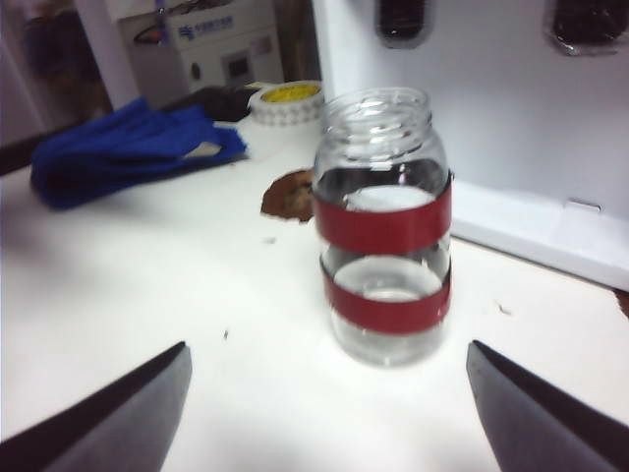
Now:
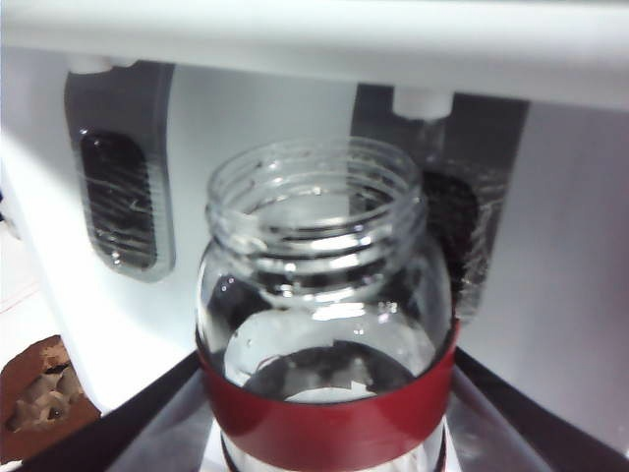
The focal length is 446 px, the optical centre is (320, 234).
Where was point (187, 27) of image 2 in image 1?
out of view
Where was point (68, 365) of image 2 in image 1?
[311, 183]
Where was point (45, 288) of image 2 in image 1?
[332, 86]
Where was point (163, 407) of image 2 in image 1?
on the gripper
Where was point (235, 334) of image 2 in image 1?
moved
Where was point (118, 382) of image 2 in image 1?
hidden
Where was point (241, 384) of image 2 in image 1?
moved
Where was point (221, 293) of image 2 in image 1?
moved
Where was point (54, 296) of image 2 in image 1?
[336, 91]
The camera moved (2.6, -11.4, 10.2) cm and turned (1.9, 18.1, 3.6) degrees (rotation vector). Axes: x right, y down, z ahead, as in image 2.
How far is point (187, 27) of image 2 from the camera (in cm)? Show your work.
Same point in image 1: out of view, so can't triangulate
Estimated depth ≈ 8.3 cm
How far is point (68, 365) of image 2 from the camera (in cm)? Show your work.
Same point in image 1: (311, 183)
Lens distortion: small
With the camera's turn undone = (311, 183) rotated by (-1.9, -18.1, -3.6) degrees = (162, 201)
Shift in y = 201 - 365 = -164 px
Pixels from centre = 201 - 234 = -33 px
Depth = (focal length * move down - pixels from centre * move ahead) / shift = (446 * (-11.4) - (-33) * 10.2) / (-164) = (-5084.4 - (-336.6)) / (-164) = -4747.8 / (-164) = 29.0 cm
